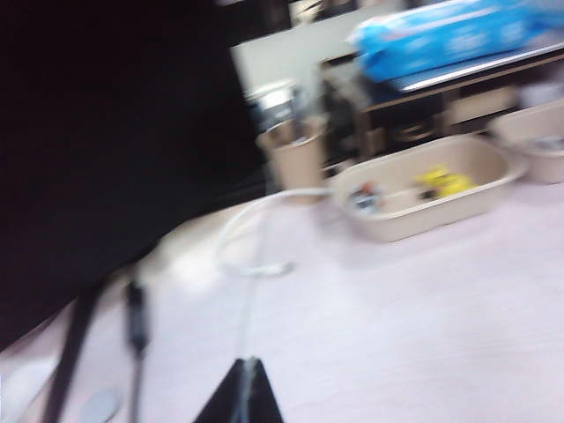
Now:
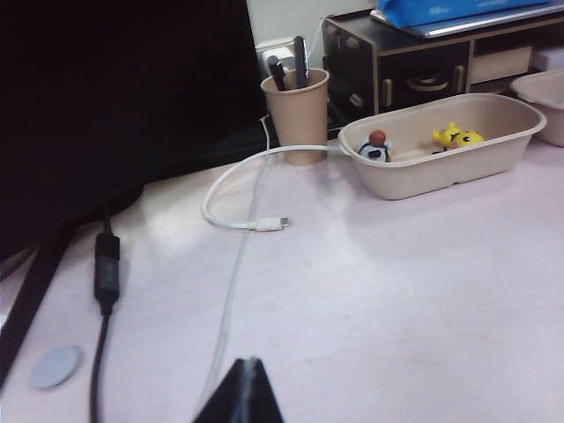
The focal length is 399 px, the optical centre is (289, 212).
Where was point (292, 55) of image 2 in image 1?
[289, 100]
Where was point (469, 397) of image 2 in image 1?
out of view
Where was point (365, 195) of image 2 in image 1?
[359, 238]
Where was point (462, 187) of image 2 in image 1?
[448, 228]
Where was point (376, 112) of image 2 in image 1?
[367, 158]
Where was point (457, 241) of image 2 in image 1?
[439, 284]
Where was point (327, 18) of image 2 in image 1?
[321, 64]
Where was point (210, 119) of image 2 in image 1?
[218, 173]
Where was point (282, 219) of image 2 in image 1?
[285, 265]
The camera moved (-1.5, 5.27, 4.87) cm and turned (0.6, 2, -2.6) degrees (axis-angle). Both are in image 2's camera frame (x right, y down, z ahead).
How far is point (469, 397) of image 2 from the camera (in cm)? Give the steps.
Match in image 1: out of view, so can't triangulate
Depth by eye ≈ 22.2 cm
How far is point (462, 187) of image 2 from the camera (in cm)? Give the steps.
Match in image 1: (448, 228)
Lens distortion: small
Without the rotation = (448, 228) rotated by (-0.6, -2, 2.6) degrees = (431, 239)
Parallax in y = 239 - 187 = 52 px
Pixels from centre = 239 - 212 = 27 px
Depth = (focal length · move down - pixels from centre · move ahead) / parallax = (399 · 5.27 - 27 · 4.87) / 52 = (2102.73 - 131.49) / 52 = 1971.24 / 52 = 37.9 cm
